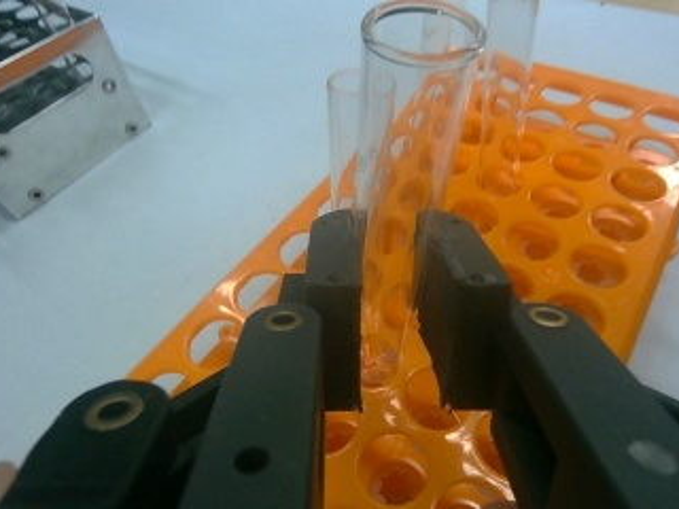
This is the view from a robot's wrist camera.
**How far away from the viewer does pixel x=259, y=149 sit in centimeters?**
28.5

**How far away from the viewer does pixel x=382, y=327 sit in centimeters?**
9.7

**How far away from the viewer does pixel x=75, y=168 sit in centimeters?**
28.3

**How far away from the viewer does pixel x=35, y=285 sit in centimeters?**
23.7

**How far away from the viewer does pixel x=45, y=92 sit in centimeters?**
25.9

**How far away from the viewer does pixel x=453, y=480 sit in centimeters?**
11.6

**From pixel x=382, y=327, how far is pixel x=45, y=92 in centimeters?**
25.8

